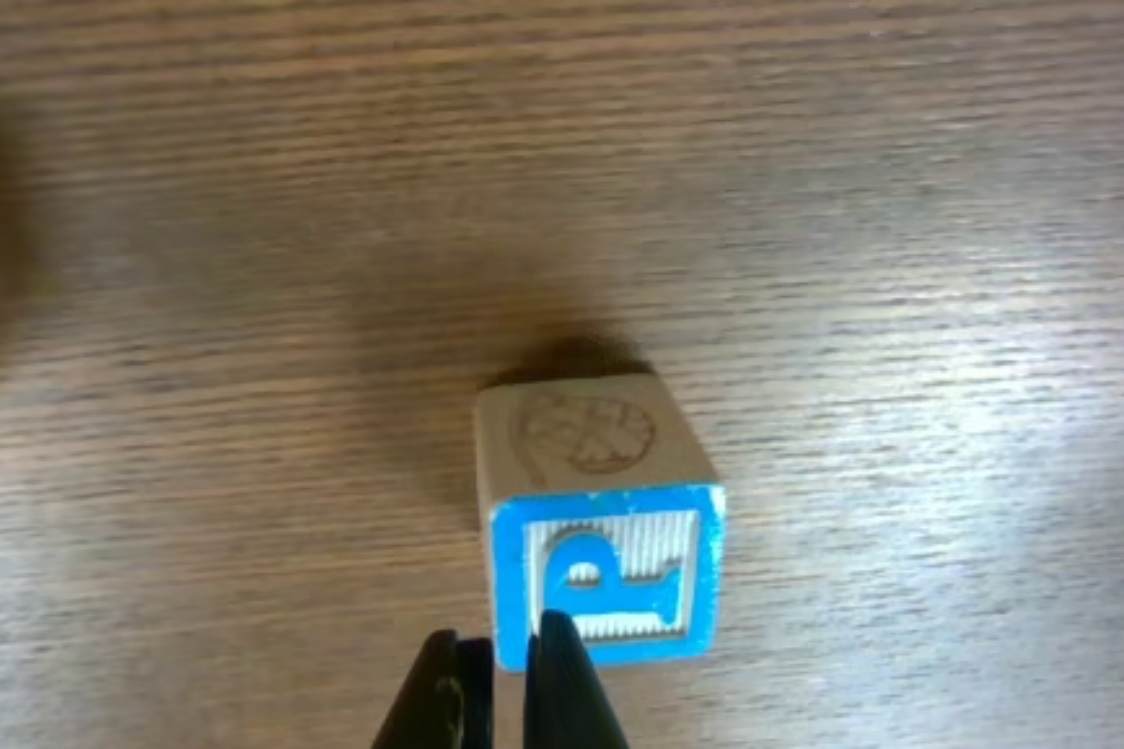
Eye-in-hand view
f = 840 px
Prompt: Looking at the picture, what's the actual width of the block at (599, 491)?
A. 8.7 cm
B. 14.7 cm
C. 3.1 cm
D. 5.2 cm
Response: C.

